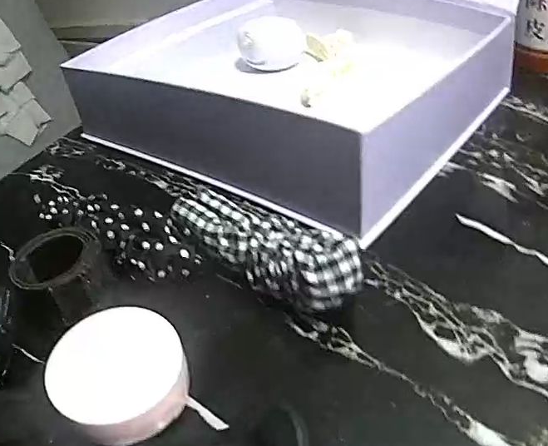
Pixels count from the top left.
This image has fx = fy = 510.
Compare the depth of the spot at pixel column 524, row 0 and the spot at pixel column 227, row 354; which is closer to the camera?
the spot at pixel column 227, row 354
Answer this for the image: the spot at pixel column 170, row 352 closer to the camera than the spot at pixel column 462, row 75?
yes
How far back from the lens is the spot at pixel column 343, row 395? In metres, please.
0.173 m
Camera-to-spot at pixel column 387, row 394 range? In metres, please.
0.172 m
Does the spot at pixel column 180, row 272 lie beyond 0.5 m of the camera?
no
